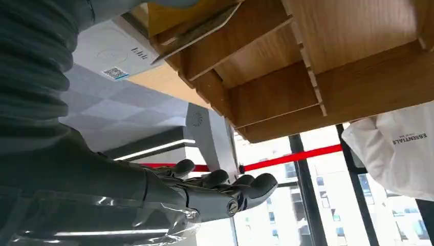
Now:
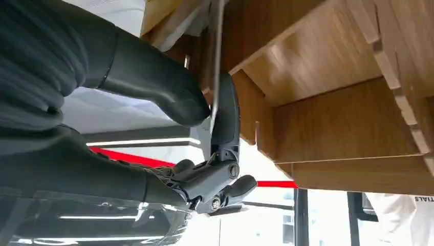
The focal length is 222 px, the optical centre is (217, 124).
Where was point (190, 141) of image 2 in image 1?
[185, 142]
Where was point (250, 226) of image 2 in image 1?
[261, 210]
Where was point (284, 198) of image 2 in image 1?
[288, 176]
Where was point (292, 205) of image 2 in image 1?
[296, 180]
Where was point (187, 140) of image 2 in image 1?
[183, 141]
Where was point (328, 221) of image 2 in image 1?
[333, 188]
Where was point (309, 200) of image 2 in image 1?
[311, 172]
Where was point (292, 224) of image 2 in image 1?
[301, 200]
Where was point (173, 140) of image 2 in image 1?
[169, 146]
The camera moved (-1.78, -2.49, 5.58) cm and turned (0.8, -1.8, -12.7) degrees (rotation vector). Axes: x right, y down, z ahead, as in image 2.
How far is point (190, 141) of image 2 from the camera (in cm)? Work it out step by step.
In image 1: (185, 142)
Lens distortion: small
Without the rotation = (185, 142) rotated by (-0.8, 1.8, 12.7) degrees = (189, 138)
Disparity in y = 138 - 141 = -3 px, too small to triangulate
Depth by eye ≈ 331.0 cm
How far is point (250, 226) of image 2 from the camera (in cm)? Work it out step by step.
In image 1: (261, 210)
Lens distortion: small
Without the rotation = (261, 210) rotated by (-0.8, 1.8, 12.7) degrees = (248, 222)
Disparity in y = 222 - 226 = -4 px, too small to triangulate
Depth by eye ≈ 368.4 cm
